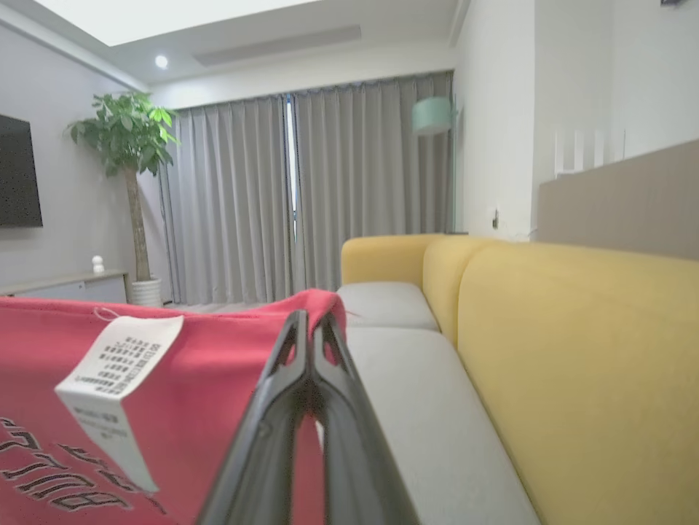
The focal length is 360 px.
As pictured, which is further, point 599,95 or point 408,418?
point 599,95

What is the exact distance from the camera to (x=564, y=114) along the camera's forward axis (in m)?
1.464

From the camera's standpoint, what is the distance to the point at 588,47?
1.440m

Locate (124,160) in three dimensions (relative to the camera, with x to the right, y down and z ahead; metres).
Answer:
(-1.919, -0.878, 2.918)

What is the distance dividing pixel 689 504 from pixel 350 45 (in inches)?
144.90

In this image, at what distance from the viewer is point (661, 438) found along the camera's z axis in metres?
0.335

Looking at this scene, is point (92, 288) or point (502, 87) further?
point (92, 288)

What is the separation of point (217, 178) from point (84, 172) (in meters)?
1.216

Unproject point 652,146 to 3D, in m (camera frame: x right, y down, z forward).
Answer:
(0.937, -0.358, 1.218)

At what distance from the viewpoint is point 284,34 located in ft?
10.008

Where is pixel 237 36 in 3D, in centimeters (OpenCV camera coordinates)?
(-92.7, -187.3, 299.4)

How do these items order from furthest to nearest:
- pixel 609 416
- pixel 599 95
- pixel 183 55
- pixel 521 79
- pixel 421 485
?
pixel 183 55, pixel 521 79, pixel 599 95, pixel 421 485, pixel 609 416

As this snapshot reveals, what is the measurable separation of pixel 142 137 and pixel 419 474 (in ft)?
10.605

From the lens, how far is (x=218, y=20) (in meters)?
2.679

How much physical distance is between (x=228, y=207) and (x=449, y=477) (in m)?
3.540

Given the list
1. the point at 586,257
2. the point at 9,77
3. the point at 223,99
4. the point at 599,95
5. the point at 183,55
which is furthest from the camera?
the point at 223,99

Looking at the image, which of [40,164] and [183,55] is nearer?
[40,164]

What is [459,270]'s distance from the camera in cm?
141.4

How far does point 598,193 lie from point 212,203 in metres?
3.381

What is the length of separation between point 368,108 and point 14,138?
2.750 m

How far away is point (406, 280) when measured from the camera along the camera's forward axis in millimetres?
2581

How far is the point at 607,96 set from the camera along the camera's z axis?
144.0 centimetres

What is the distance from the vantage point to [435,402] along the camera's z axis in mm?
780
